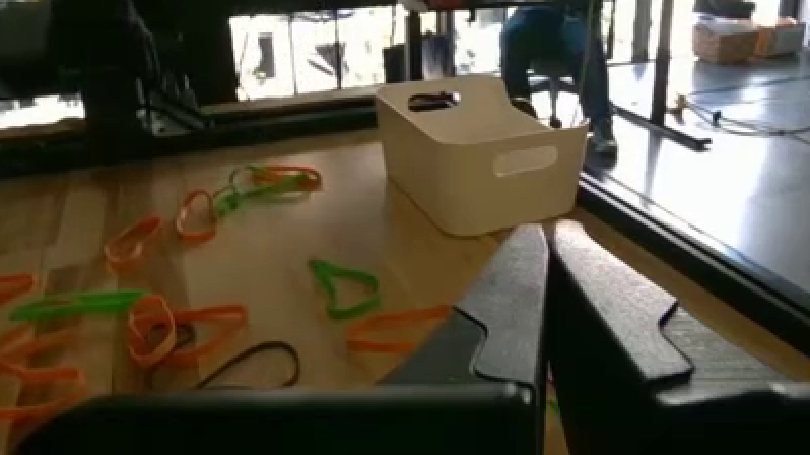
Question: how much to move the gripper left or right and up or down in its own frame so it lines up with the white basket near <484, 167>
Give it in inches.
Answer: left by 0.6 inches / down by 5.5 inches

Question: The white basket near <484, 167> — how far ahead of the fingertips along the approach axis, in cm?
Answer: 36.7 centimeters

